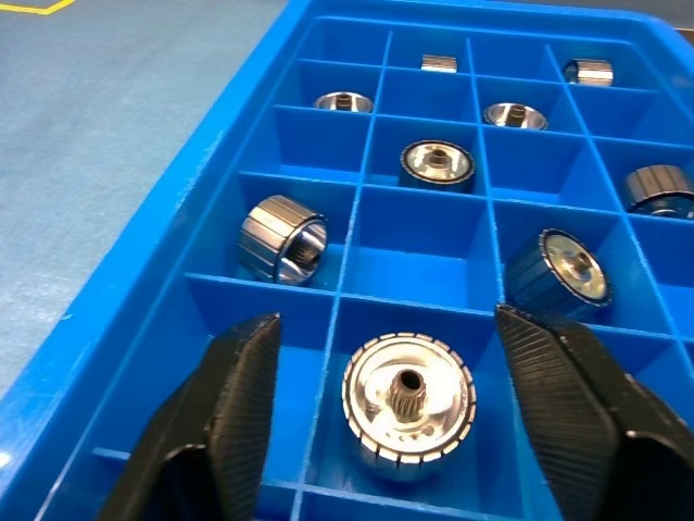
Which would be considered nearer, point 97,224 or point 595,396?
point 595,396

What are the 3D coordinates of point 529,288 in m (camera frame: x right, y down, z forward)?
(0.069, 0.011, 0.160)

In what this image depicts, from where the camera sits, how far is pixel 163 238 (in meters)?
0.12

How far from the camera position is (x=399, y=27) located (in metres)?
0.28

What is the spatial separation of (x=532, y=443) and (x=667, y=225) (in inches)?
5.05

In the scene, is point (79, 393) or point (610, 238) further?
point (610, 238)

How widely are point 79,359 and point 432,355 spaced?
3.70 inches

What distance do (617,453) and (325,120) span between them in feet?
0.61

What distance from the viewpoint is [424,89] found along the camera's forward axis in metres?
0.25

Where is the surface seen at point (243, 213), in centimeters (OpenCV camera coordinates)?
(-4.4, -2.0, 18.2)

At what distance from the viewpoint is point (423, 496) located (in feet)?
0.43

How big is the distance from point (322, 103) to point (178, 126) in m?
0.10

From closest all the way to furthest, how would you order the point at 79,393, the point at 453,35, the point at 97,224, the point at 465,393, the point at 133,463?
the point at 133,463 → the point at 79,393 → the point at 465,393 → the point at 97,224 → the point at 453,35

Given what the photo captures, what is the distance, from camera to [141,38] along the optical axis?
376mm

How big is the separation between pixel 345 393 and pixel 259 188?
3.67 inches

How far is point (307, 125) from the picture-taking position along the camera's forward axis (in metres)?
0.22

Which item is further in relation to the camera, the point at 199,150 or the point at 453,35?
the point at 453,35

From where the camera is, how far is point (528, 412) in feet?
0.29

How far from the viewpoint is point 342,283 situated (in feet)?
0.46

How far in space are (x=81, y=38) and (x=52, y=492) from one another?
41.2cm

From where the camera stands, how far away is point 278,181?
0.17 metres

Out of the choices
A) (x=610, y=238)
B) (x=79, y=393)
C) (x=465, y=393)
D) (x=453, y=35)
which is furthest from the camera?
(x=453, y=35)

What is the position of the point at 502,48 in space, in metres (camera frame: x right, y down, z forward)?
(0.102, -0.139, 0.278)
